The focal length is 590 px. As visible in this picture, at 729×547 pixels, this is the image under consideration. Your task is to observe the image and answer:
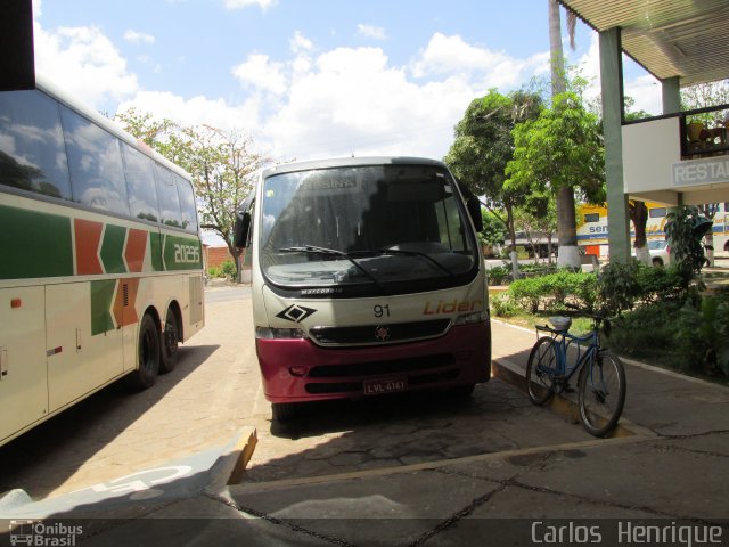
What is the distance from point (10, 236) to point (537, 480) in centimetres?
408

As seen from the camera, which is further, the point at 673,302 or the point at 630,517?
the point at 673,302

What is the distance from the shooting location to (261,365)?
538cm

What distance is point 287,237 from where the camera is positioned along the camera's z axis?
579 cm

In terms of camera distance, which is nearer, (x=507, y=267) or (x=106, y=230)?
(x=106, y=230)

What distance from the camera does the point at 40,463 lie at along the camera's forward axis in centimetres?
533

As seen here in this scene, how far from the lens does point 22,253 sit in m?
4.58

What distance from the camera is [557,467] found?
3.76 metres

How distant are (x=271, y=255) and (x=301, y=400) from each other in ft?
4.63

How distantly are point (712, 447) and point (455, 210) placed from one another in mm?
3184

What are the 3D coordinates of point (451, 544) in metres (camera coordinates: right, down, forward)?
(0.42, 1.31, 2.86)

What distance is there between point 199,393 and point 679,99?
1392 cm

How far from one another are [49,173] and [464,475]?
4.33 m

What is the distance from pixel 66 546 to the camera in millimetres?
3078

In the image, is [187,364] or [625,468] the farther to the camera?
[187,364]

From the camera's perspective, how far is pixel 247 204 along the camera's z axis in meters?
6.36

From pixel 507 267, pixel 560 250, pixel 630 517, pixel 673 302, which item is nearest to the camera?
pixel 630 517

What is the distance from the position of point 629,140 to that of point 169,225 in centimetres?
884

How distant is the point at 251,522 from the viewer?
10.4 feet

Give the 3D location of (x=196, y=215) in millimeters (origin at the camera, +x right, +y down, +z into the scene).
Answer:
(-3337, -1142, 11719)

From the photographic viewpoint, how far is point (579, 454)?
13.1 ft

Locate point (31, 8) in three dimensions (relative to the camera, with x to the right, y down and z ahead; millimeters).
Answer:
(-1757, -1396, 3111)

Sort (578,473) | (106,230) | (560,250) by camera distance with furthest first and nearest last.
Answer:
(560,250) → (106,230) → (578,473)
